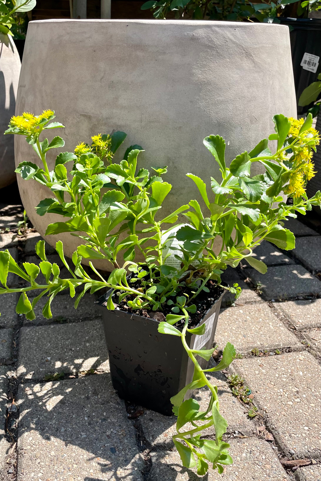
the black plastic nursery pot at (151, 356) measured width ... 121 mm
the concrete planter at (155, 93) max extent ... 367 mm
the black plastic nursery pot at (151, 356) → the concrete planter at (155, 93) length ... 339 mm
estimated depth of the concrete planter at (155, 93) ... 831 mm
